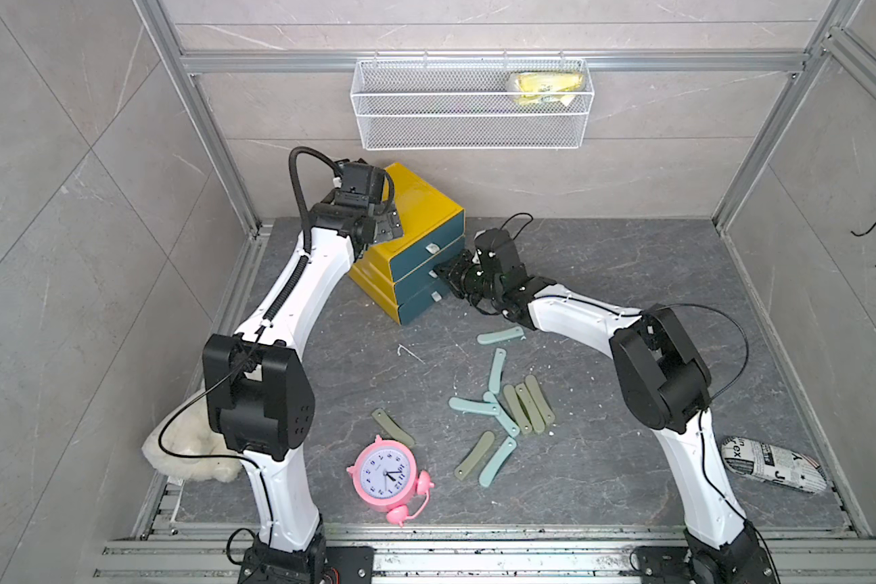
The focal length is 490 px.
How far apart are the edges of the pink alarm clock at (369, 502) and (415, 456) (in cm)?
9.9
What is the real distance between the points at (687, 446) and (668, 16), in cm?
73.3
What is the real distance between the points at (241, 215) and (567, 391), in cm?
87.5
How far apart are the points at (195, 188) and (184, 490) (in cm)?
59.5
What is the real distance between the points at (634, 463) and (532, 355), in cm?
26.5
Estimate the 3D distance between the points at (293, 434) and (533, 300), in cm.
38.1
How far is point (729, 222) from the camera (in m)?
1.246
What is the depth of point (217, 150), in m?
1.068
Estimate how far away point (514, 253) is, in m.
0.796
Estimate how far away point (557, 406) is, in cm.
92.8
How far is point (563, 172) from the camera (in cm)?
115.1
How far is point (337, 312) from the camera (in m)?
1.065
